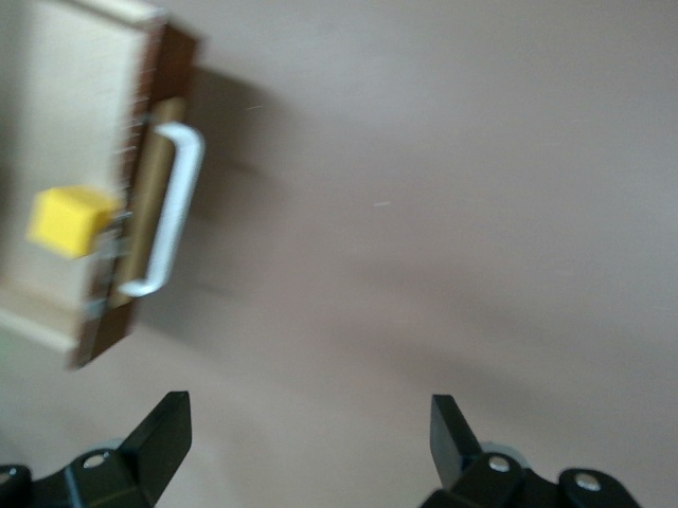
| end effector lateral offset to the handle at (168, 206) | Left by 16 centimetres. |
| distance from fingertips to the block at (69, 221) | 32 centimetres. |
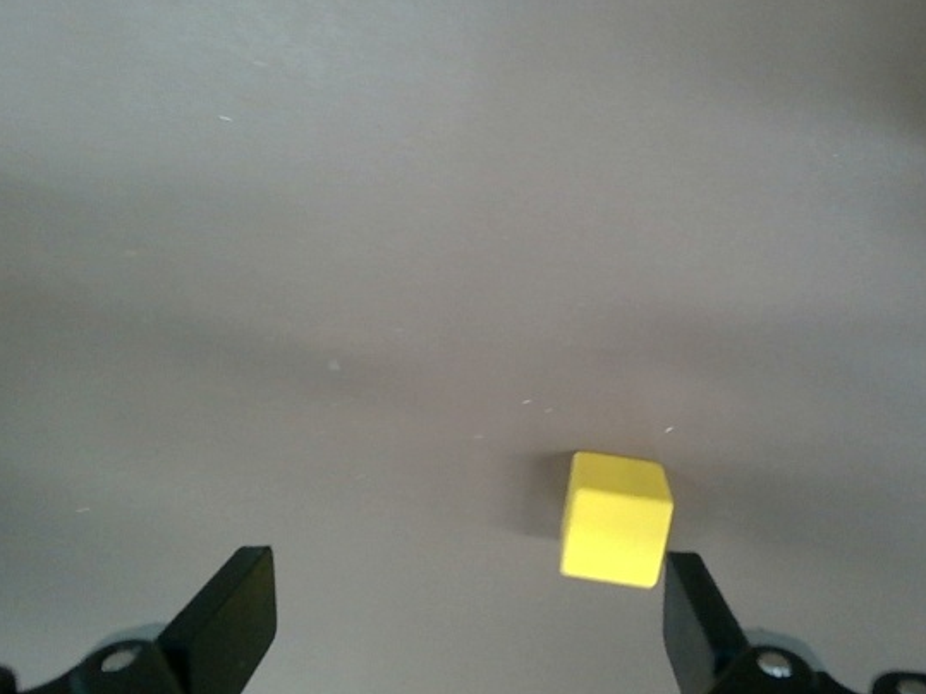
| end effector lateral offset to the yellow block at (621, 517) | Right by 6 centimetres. |
